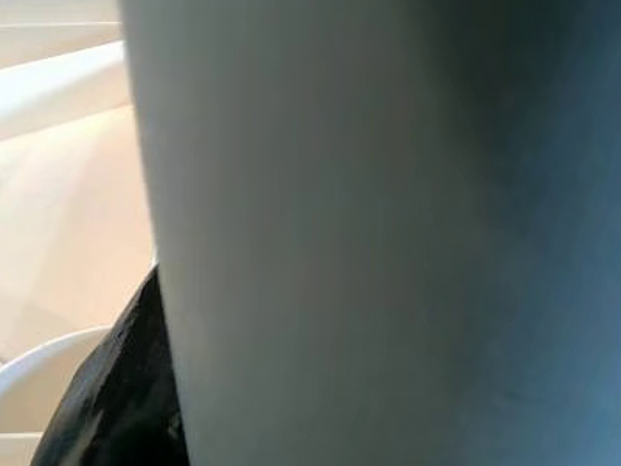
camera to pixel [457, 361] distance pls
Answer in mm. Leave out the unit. 53
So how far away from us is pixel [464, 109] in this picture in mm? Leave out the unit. 43
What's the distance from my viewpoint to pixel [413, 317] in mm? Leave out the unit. 51
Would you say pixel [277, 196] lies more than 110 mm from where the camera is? No
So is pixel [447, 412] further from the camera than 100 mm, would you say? No
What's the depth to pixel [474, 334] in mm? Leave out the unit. 52
